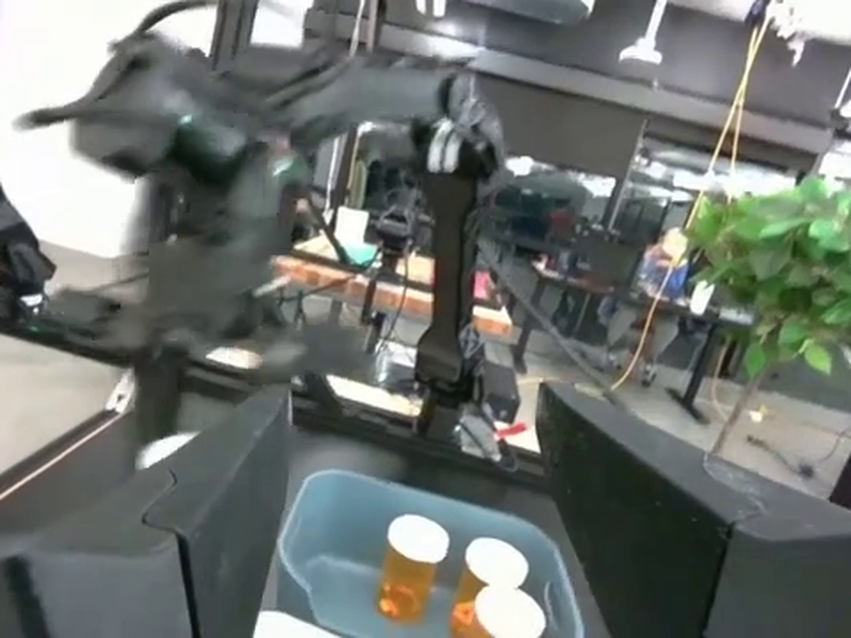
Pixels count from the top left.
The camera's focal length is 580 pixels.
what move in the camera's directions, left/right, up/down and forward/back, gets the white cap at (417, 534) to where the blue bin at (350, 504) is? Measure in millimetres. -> Left 53 millimeters; up 11 millimeters; forward 37 millimeters.
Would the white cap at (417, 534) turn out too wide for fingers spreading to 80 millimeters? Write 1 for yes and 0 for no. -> 0
